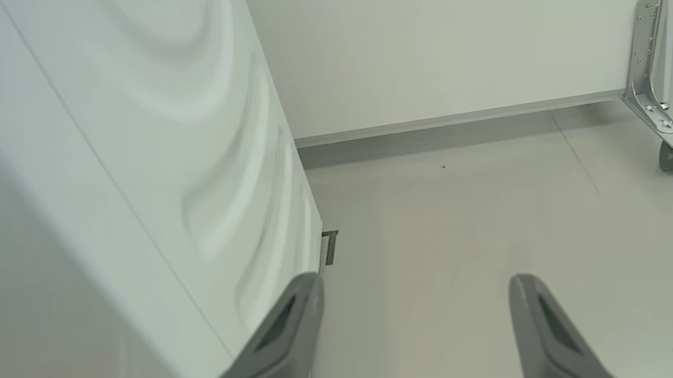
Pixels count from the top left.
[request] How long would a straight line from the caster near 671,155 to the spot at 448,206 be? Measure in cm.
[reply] About 33.9 centimetres
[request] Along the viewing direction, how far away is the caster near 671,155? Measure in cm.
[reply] About 67.3 centimetres
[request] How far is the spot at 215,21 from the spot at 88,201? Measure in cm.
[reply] About 28.8 centimetres
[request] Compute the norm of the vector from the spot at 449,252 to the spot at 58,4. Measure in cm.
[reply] About 53.1 centimetres
